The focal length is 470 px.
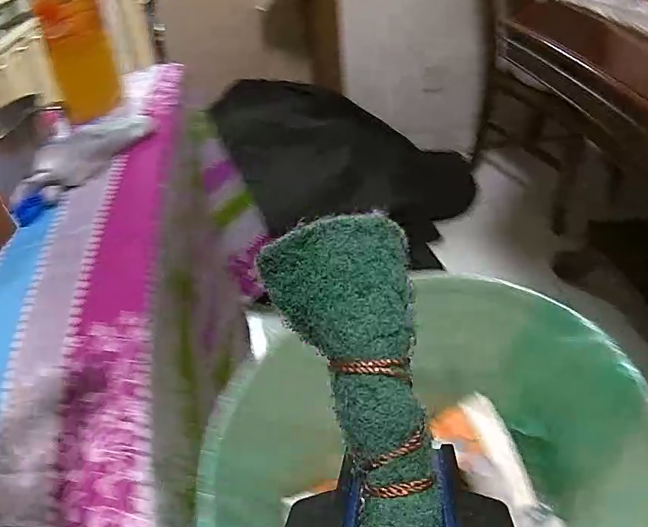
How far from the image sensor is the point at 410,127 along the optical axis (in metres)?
1.661

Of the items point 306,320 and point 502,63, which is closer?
point 306,320

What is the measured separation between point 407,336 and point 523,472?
274 millimetres

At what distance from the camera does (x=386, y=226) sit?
108 mm

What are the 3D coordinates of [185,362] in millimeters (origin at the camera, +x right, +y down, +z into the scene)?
(-117, 78, 374)

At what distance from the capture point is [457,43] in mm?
1451

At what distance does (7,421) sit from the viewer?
256 mm

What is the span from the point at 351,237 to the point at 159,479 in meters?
0.203

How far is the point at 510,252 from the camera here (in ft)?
4.384

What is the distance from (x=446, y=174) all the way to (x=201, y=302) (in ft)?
4.061

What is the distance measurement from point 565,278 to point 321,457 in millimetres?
1149

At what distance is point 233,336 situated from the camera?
643 mm

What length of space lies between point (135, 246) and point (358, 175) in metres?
1.073

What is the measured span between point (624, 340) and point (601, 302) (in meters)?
0.137

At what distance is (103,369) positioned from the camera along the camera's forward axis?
0.275 metres

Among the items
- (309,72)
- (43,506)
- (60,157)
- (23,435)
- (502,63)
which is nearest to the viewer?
(43,506)

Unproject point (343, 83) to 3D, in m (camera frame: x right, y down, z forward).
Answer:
(0.047, -0.603, 1.496)

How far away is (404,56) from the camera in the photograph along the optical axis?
4.809 ft

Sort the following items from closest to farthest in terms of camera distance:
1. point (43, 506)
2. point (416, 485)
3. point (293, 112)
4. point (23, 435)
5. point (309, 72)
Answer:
point (416, 485) → point (43, 506) → point (23, 435) → point (293, 112) → point (309, 72)

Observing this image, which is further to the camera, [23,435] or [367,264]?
[23,435]

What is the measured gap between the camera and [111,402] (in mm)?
257

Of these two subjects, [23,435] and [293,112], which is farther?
[293,112]

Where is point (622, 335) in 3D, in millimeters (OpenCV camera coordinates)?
(787, 169, 1057)
